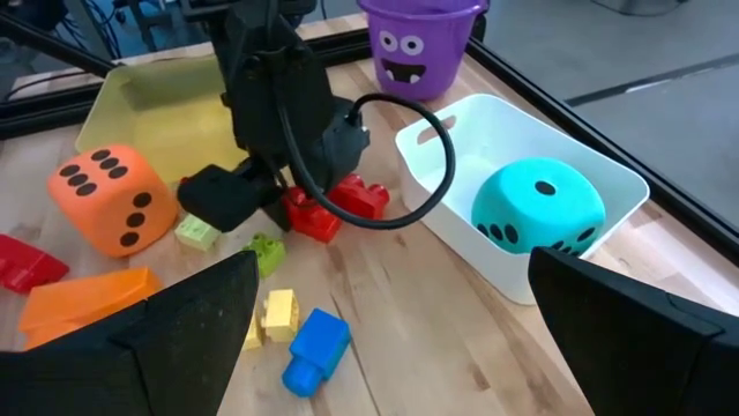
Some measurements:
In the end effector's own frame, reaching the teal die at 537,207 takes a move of 121 millimeters right, 49 millimeters down and 178 millimeters forward.
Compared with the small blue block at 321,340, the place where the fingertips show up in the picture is higher.
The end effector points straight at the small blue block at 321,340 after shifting 46 millimeters left and 139 millimeters down.
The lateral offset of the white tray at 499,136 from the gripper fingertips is 140 millimeters right.
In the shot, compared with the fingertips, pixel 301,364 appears lower.
